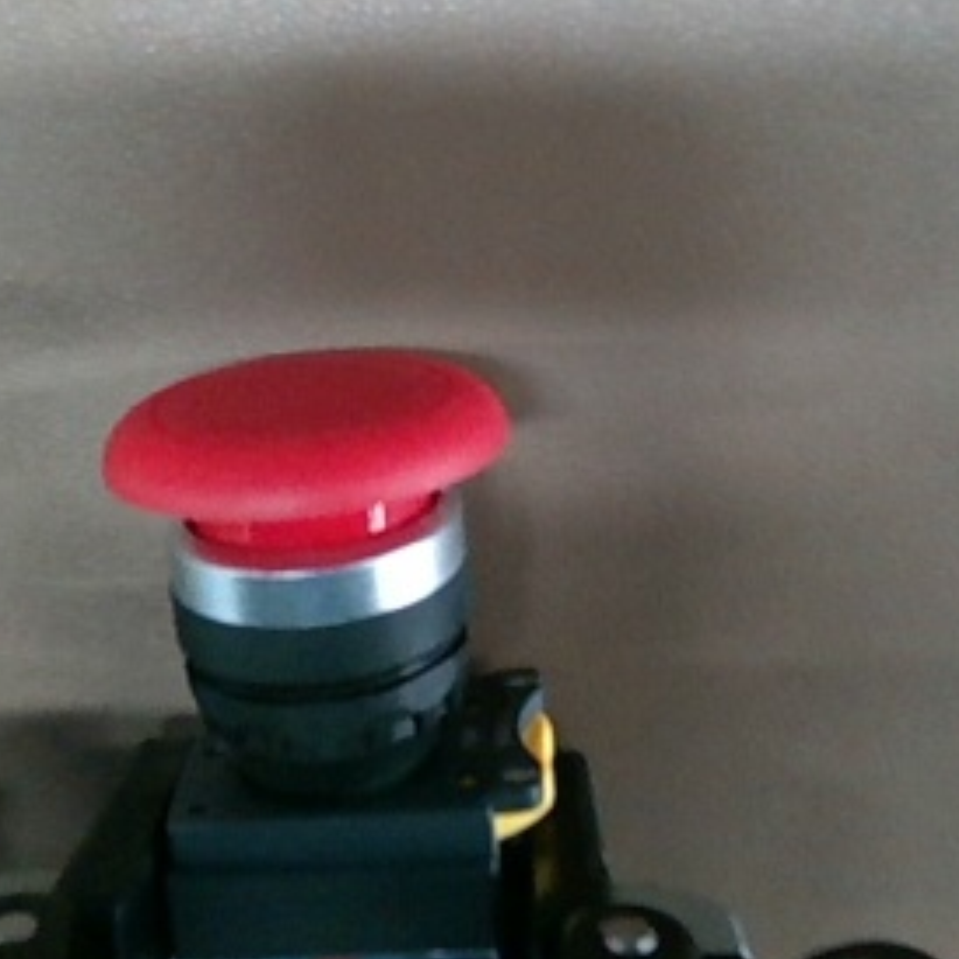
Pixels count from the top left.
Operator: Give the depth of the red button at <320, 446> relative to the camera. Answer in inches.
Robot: The red button at <320, 446> sits 4.8in from the camera.
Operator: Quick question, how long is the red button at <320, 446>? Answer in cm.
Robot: End to end, the red button at <320, 446> spans about 3.8cm.
